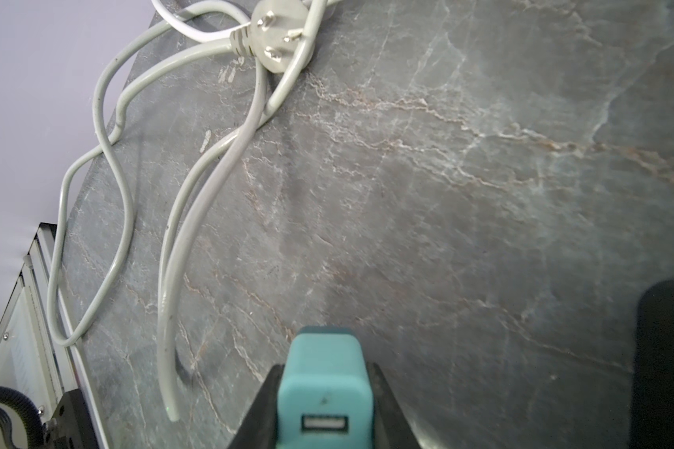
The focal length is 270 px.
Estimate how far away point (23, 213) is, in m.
0.34
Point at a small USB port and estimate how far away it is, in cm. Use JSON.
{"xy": [316, 423], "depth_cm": 7.2}
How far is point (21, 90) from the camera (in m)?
0.28
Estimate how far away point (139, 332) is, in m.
0.21
